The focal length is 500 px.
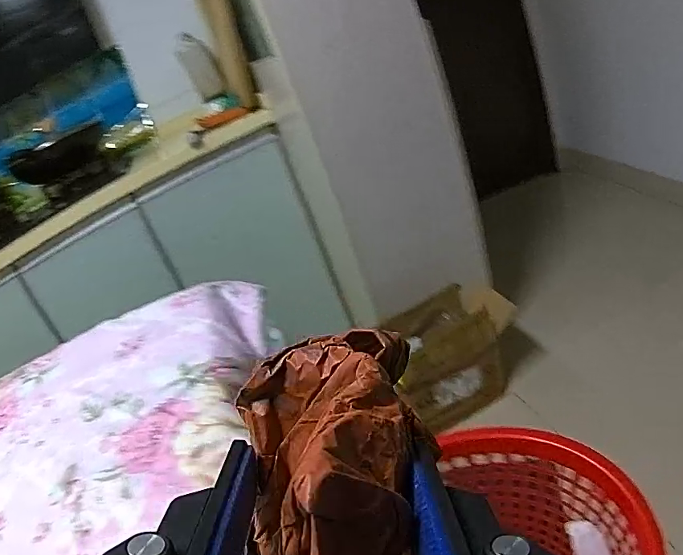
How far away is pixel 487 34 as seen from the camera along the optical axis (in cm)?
191.5

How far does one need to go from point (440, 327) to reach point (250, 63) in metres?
0.77

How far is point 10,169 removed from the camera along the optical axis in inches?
44.84

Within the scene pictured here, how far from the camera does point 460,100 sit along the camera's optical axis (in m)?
2.00

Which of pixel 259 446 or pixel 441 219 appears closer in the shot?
pixel 259 446

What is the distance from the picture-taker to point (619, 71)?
1.65 meters

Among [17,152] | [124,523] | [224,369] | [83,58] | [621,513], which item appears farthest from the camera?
[83,58]

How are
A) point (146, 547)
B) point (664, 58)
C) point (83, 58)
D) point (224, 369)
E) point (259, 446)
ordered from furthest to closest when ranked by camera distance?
point (664, 58) > point (83, 58) > point (224, 369) > point (259, 446) > point (146, 547)

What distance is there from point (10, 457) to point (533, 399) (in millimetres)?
1102

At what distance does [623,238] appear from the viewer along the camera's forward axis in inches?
62.05

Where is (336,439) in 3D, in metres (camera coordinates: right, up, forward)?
(-0.001, -0.033, 0.097)

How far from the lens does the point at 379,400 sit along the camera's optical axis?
0.11 meters

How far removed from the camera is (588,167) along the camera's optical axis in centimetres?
209.8

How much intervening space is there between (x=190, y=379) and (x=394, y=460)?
1.198 feet

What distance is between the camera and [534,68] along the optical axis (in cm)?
204.6

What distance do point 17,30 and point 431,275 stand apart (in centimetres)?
146.4

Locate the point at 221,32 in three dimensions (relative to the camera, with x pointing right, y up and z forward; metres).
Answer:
(-0.297, 0.631, 1.124)

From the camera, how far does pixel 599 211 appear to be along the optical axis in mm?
1799

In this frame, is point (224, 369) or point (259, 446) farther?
point (224, 369)

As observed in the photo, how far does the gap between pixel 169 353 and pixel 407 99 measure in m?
0.74

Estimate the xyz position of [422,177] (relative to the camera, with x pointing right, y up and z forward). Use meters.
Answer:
(0.176, 0.220, 1.062)

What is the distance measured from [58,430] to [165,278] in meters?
0.82

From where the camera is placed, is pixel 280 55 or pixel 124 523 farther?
pixel 280 55
